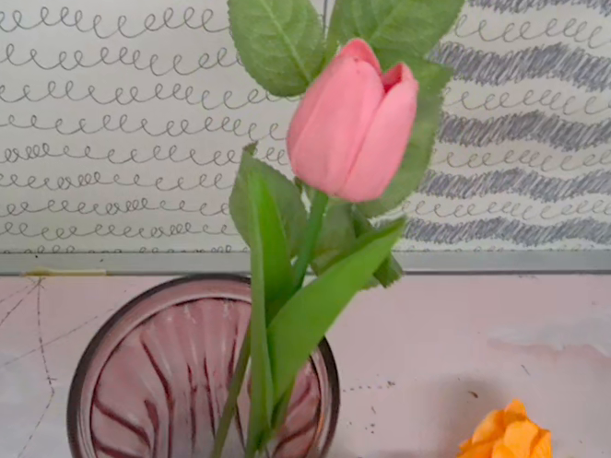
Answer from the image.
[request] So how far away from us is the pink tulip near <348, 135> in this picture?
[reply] 18.8 centimetres
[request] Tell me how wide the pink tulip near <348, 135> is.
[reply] 3.5 centimetres
